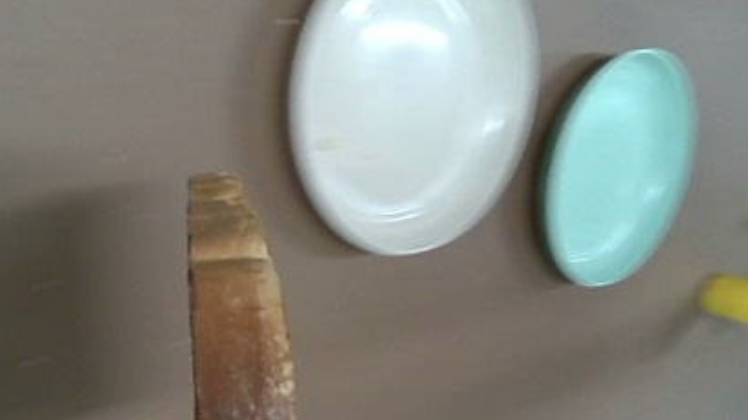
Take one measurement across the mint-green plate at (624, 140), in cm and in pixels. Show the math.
Real span ≈ 19.9 cm
Edges: (598, 285), (638, 50)
Span in the image = √((638 - 598)² + (285 - 50)²) = 238 px
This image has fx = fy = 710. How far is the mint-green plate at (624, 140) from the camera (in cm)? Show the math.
Depth = focal length × real span / span in the image = 710 × 19.9 / 238 = 59.4 cm
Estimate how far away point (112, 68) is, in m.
0.351
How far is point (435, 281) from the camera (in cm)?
53.8
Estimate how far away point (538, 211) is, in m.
0.588
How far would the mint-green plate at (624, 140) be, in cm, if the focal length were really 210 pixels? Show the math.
Depth = focal length × real span / span in the image = 210 × 19.9 / 238 = 17.6 cm
